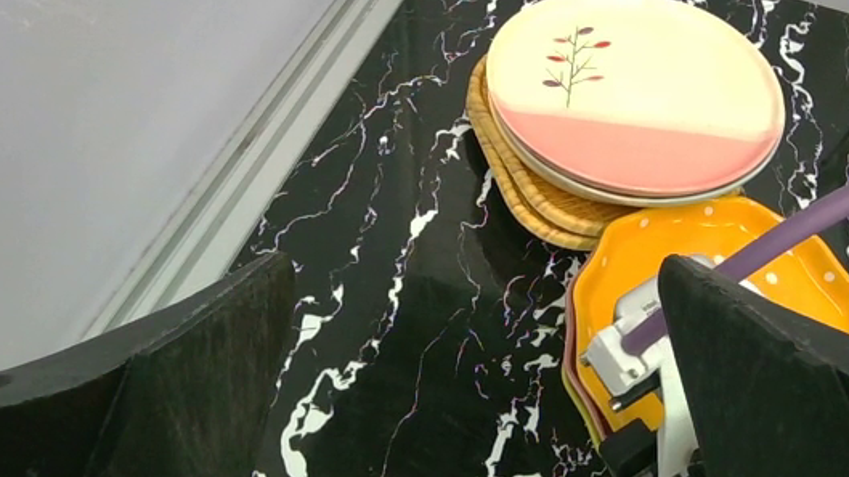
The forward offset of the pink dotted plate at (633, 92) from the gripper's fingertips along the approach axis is 10 in.
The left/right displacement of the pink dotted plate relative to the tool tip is 4 in right.
